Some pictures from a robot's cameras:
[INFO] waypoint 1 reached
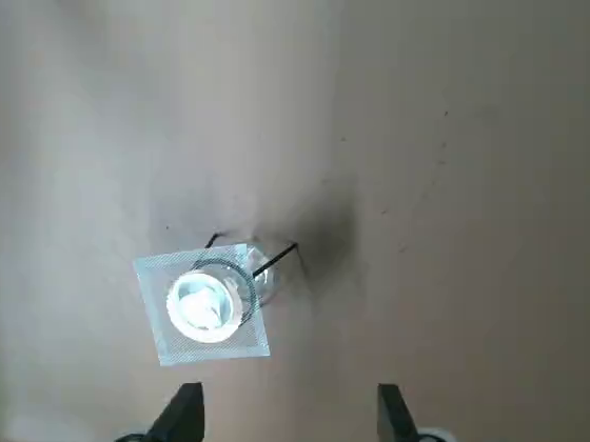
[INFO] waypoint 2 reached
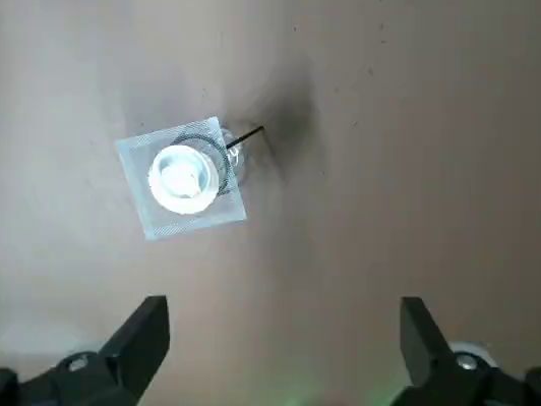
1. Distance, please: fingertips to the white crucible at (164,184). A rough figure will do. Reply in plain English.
It measures 35 centimeters.
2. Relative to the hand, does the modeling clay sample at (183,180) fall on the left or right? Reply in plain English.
It's left for the modeling clay sample at (183,180).
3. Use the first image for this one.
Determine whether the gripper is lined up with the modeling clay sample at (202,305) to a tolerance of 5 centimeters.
No.
